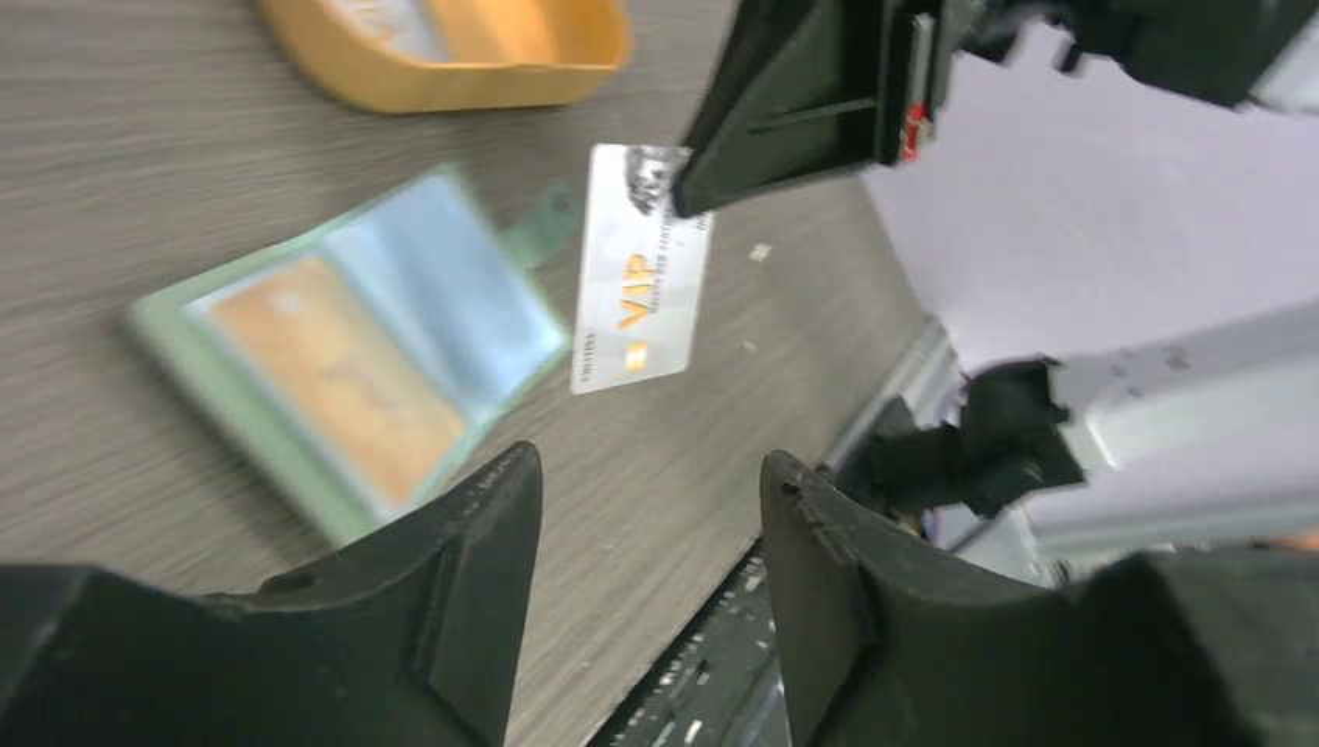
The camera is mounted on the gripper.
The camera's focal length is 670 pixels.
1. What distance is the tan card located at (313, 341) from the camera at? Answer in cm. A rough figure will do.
22 cm
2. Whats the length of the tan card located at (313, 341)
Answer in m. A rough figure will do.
0.09 m
